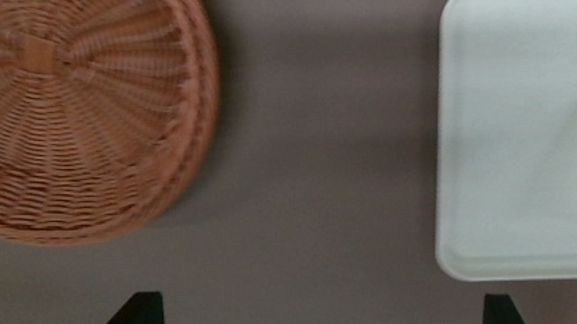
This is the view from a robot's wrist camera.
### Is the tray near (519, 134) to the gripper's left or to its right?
Right

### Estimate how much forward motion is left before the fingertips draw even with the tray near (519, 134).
29.1 centimeters

